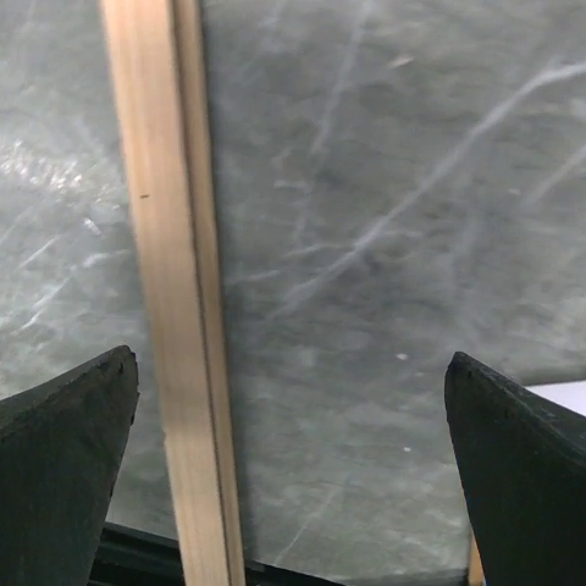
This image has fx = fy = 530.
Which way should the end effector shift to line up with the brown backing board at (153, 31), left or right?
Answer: My answer: left.
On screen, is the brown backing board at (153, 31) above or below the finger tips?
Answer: The brown backing board at (153, 31) appears above the finger tips in the picture.
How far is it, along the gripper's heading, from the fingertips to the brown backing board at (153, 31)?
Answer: Still 4.7 centimeters.
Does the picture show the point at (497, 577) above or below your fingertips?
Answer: The point at (497, 577) appears below the fingertips in the picture.
